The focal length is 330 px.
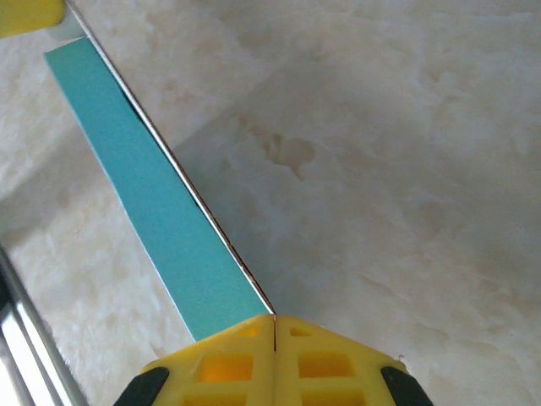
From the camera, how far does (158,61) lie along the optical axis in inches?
12.96

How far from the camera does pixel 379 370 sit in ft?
0.20

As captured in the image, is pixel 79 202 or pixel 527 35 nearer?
pixel 527 35

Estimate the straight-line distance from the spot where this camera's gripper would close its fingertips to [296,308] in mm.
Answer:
141

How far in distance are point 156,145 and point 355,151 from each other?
0.446 ft

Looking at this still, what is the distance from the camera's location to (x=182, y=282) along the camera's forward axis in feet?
0.43

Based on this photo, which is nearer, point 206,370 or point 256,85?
point 206,370

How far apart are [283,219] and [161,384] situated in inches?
7.45

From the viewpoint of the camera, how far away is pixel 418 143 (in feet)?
0.71

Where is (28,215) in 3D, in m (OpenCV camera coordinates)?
(-0.272, 0.010, 0.369)

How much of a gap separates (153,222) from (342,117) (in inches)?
6.25

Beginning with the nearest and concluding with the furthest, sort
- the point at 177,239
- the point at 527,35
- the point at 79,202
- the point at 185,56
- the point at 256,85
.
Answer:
the point at 177,239
the point at 527,35
the point at 256,85
the point at 185,56
the point at 79,202

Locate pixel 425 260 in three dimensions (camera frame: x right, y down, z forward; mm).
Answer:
(95, 33, 202)

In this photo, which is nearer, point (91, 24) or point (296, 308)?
point (296, 308)

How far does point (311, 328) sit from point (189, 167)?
0.23 m

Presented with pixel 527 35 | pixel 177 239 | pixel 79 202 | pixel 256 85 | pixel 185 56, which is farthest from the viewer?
pixel 79 202

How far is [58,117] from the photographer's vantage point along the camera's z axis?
379 millimetres

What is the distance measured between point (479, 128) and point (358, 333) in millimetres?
148

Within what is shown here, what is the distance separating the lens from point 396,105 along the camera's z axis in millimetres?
226

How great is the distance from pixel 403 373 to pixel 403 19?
249 mm

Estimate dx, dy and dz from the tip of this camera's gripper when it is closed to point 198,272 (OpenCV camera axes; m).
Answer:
(-0.029, -0.009, 0.037)

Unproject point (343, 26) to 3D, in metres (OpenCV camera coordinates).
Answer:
(0.056, -0.138, 0.253)

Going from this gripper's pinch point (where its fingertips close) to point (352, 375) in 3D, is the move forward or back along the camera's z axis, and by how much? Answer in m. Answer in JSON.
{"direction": "back", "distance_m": 0.029}

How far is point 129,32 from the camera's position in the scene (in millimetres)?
356

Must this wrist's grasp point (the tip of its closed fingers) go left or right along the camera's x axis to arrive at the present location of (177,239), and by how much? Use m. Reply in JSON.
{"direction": "left", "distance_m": 0.039}

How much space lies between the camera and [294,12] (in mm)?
274

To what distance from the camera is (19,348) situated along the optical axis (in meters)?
0.33
